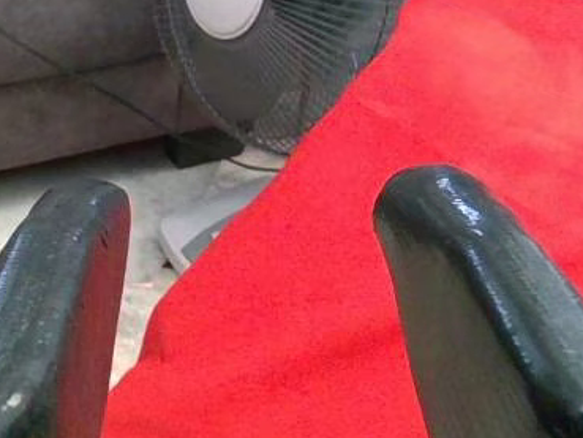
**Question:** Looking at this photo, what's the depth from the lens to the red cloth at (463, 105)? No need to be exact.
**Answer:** The red cloth at (463, 105) sits about 0.34 metres away.

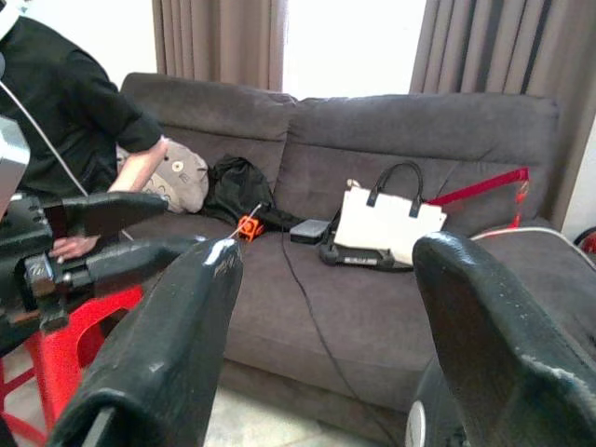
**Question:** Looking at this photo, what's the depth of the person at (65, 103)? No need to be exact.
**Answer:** The person at (65, 103) sits about 0.80 metres away.

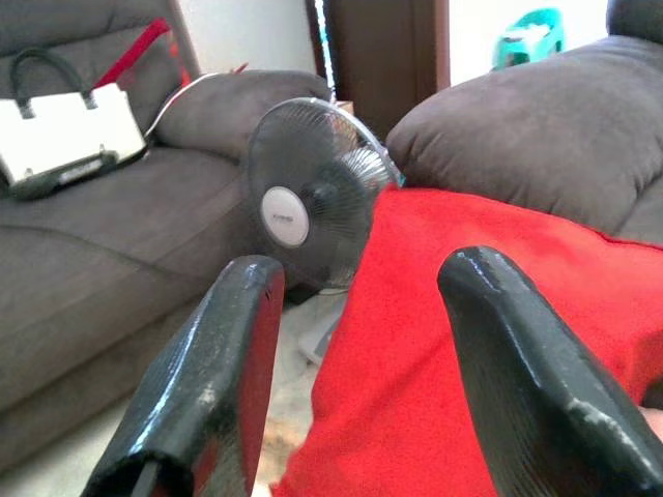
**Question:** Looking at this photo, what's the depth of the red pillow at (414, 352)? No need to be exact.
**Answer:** The red pillow at (414, 352) sits about 0.44 metres away.

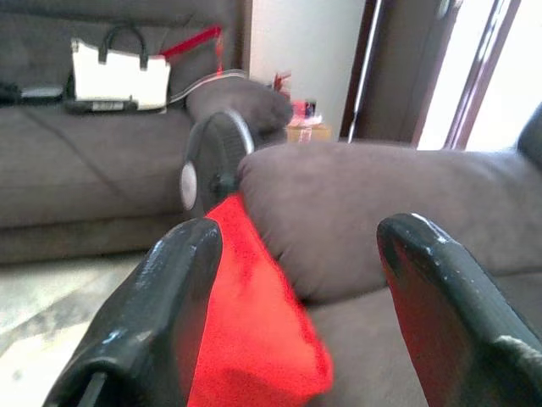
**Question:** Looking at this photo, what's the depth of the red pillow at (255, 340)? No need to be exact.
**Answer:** The red pillow at (255, 340) sits about 0.33 metres away.

